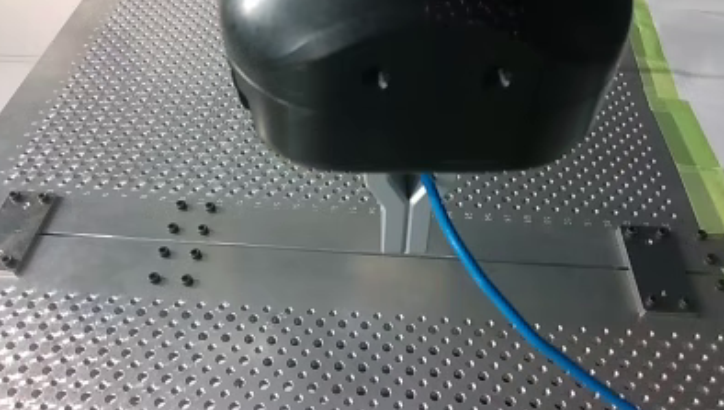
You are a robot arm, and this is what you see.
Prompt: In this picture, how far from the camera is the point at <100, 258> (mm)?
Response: 533 mm.

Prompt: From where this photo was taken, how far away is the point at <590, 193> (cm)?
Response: 59.9 cm.

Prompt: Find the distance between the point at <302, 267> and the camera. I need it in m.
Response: 0.530 m.

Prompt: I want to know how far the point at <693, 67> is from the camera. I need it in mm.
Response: 758 mm.

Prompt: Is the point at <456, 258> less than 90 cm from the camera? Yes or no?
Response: Yes.

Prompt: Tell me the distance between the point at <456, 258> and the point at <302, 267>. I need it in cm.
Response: 14.9 cm.

